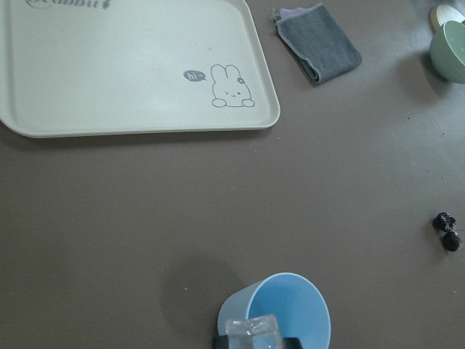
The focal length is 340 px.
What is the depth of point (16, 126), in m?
0.304
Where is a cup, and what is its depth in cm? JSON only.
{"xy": [286, 296], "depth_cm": 30.3}
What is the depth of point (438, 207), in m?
0.516
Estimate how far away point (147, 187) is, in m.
0.339
